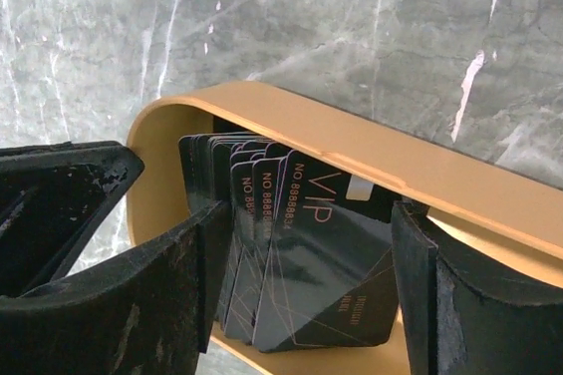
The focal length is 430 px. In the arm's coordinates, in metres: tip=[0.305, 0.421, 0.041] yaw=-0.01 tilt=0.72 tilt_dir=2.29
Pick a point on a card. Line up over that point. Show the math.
Card: pixel (329, 294)
Going straight down, the gripper lands at: (310, 211)
Gap right in the image ≈ 0.004 m
Gap up in the image ≈ -0.037 m
Image right, in the arm's axes = (cos(yaw), sin(yaw)) = (cos(-0.01), sin(-0.01)) = (1.000, -0.010)
Image up, in the arm's axes = (-sin(yaw), cos(yaw)) = (0.010, 1.000)
Move = gap right * image right + gap up * image up = 0.004 * (1.000, -0.010) + (-0.037) * (0.010, 1.000) = (0.004, -0.037) m
Target = tip + move = (0.305, 0.421) + (0.004, -0.037) = (0.309, 0.384) m
Distance to move = sqrt(0.004^2 + (-0.037)^2) = 0.037 m
Lined up to begin with (within 0.02 m)? 0.037 >= 0.02, so no
